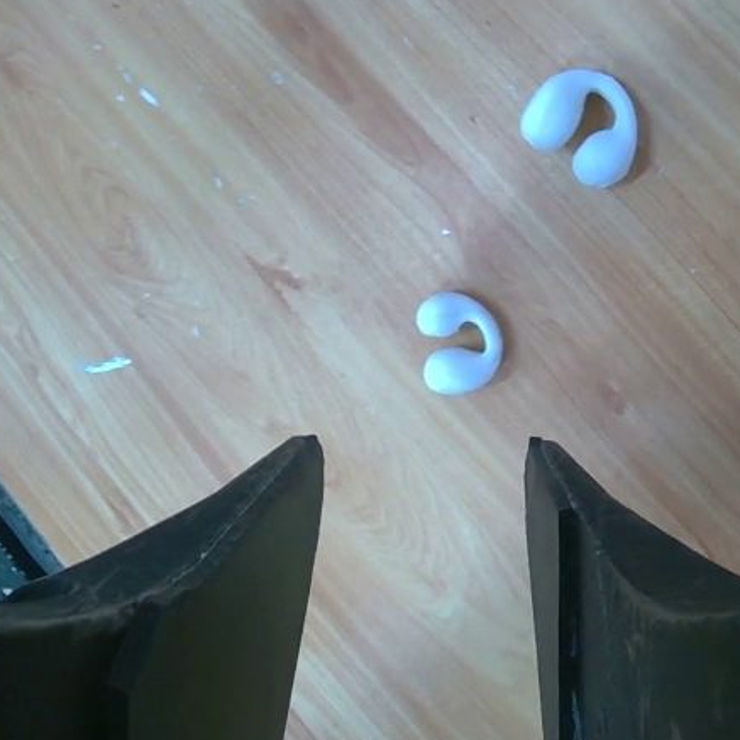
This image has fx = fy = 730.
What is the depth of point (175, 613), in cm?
7.4
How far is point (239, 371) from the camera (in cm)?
25.2
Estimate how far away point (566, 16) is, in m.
0.171
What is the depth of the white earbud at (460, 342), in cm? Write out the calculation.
Real span ≈ 2.7 cm
Edge pixels: (454, 292), (467, 391)
Apparent span = √((467 − 454)² + (391 − 292)²) = 100 px
Depth = focal length × real span ÷ apparent span = 730 × 2.7 ÷ 100 = 19.7 cm
